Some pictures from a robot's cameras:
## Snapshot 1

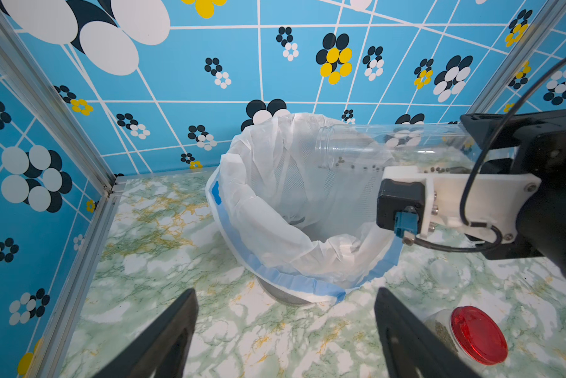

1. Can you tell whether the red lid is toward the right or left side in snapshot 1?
right
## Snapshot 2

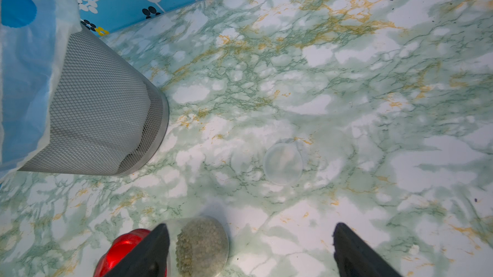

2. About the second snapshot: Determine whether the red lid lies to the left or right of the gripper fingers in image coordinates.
left
